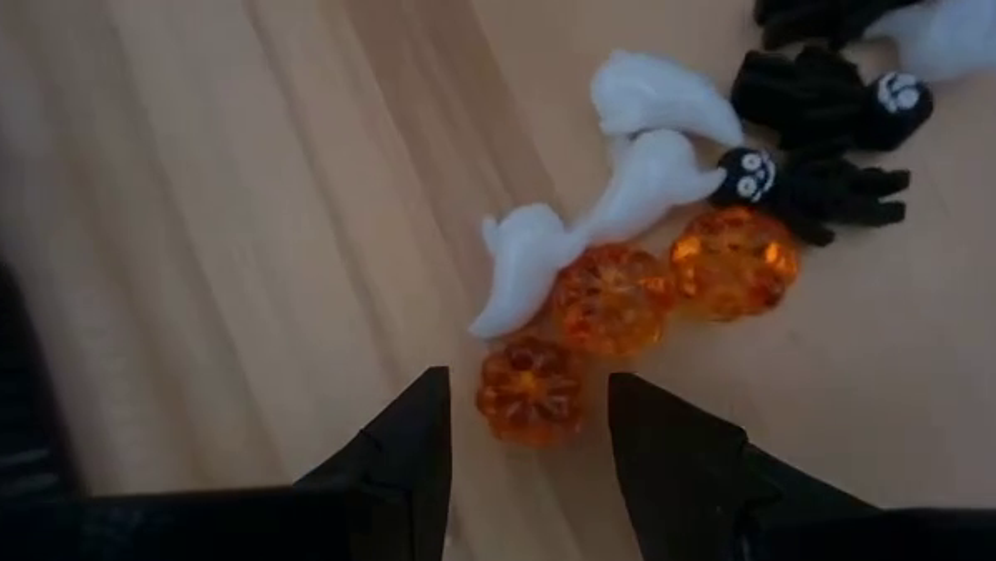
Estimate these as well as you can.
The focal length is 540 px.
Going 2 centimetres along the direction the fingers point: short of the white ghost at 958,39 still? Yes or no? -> no
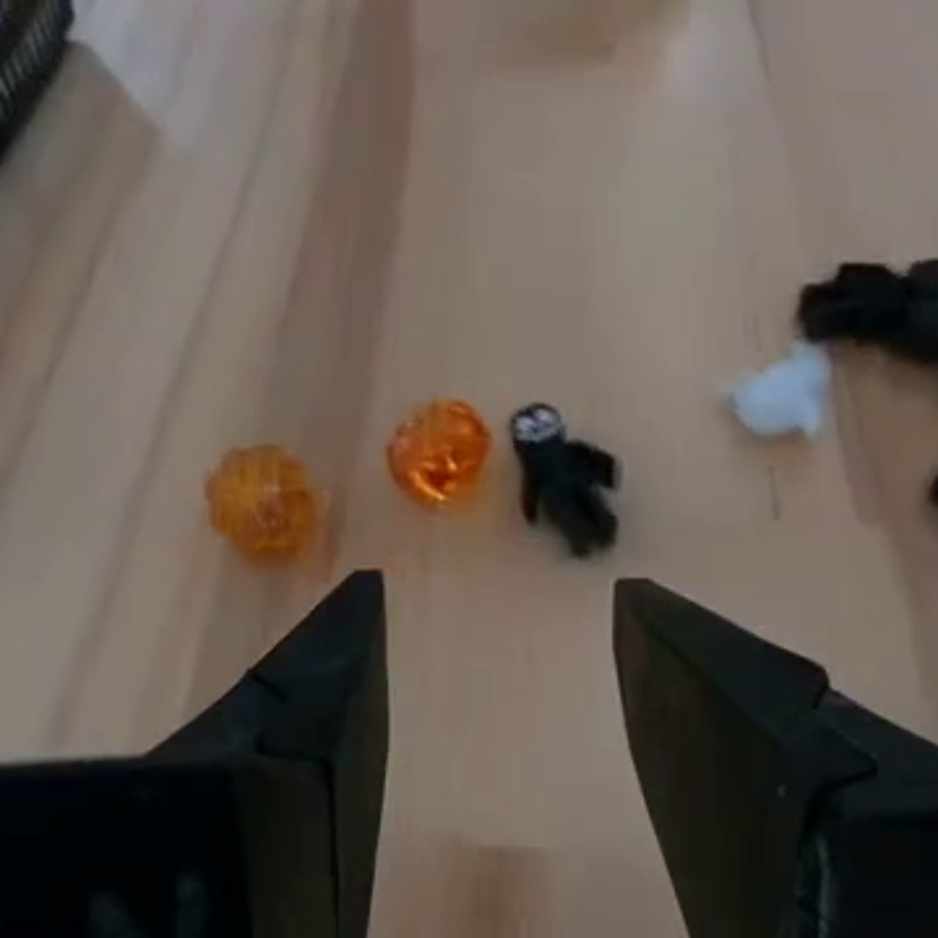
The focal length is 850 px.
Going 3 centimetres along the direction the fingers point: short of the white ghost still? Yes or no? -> yes
